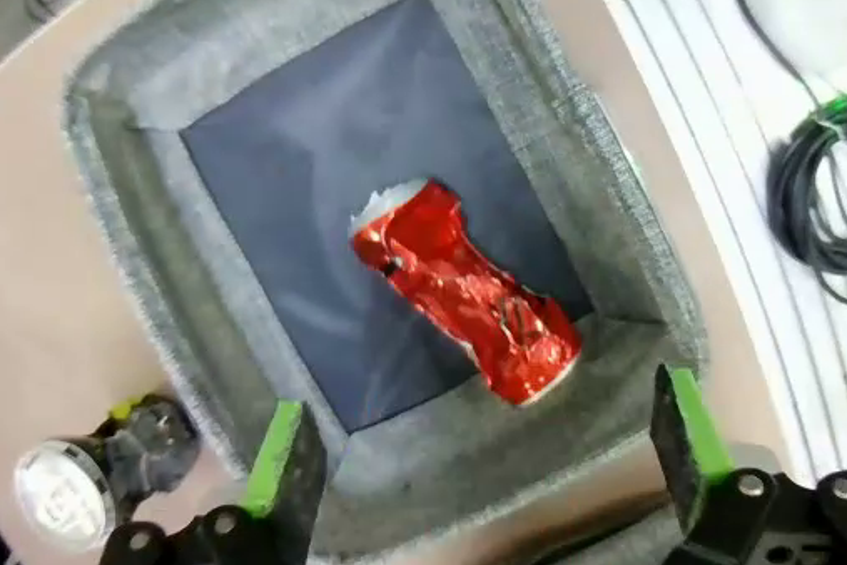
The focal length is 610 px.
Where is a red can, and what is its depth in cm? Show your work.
Location: (406, 234)
Opposite edges: (374, 193), (560, 380)
Size in pixels = sqrt((560 - 374)^2 + (380 - 193)^2) = 264 px
True size: about 12.9 cm
Depth = focal length * true size / size in pixels = 610 * 12.9 / 264 = 29.8 cm
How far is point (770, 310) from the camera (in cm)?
47.2
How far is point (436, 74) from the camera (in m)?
0.321
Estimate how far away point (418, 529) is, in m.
0.269
